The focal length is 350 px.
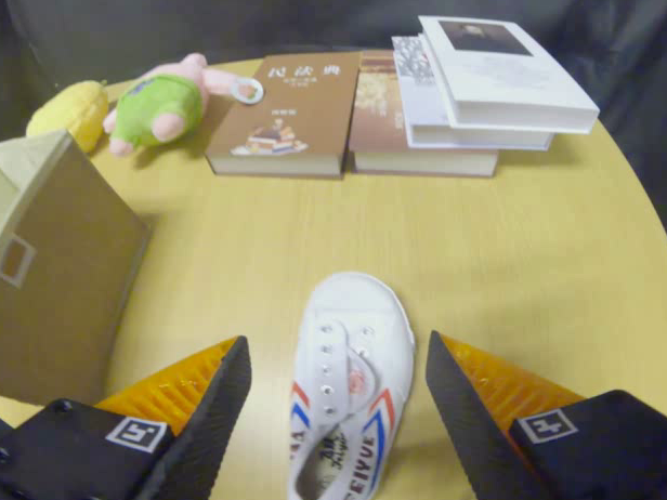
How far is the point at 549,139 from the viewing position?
32.4cm

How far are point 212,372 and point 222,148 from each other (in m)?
0.34

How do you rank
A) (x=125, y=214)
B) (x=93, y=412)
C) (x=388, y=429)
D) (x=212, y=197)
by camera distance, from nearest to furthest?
(x=93, y=412), (x=388, y=429), (x=125, y=214), (x=212, y=197)

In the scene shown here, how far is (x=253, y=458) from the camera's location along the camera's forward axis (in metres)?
0.26

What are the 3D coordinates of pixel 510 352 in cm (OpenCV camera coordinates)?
(15.1, 10.6, 27.1)

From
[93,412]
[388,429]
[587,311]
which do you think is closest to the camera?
[93,412]

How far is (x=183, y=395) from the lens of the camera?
10.0cm

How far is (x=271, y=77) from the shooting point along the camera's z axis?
1.572 ft

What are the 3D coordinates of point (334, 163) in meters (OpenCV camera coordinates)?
(0.000, -0.106, 0.374)

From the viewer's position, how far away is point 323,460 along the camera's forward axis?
222 mm

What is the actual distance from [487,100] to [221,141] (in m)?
0.31

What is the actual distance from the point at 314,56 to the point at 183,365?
0.56 m

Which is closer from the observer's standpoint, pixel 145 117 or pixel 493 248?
pixel 493 248

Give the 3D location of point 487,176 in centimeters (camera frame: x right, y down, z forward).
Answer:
(17.4, -9.1, 36.5)

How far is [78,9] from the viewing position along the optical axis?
483 millimetres

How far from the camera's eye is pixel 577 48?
0.47 metres

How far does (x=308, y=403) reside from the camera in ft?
0.79

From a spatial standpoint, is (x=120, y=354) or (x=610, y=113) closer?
(x=120, y=354)

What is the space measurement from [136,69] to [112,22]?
6.84 inches

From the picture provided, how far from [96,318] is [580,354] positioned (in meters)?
0.46

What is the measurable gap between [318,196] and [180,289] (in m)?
0.19

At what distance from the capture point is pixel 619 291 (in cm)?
27.2

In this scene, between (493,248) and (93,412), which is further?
(493,248)
